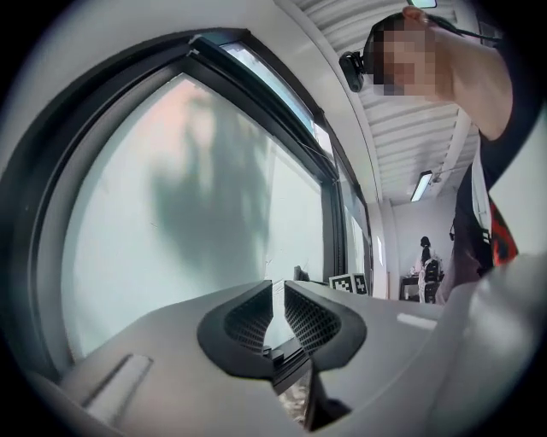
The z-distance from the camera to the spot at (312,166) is 58.9 centimetres.
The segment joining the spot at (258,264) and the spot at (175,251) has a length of 19.1 centimetres.
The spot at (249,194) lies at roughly 32.9 centimetres from the camera.
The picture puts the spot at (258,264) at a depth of 31.3 centimetres.
